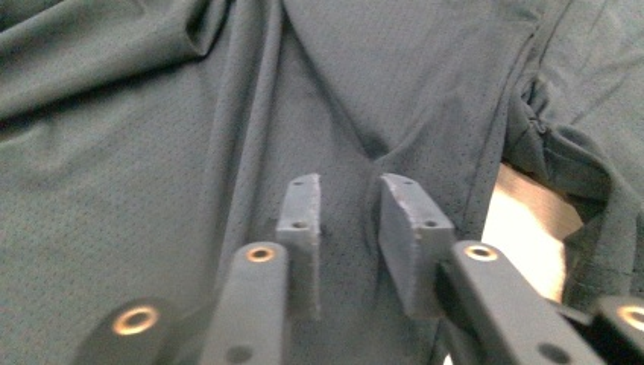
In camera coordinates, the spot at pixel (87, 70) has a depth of 13cm.
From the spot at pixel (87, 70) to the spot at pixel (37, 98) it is 2cm.
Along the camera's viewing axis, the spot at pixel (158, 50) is 13cm out.
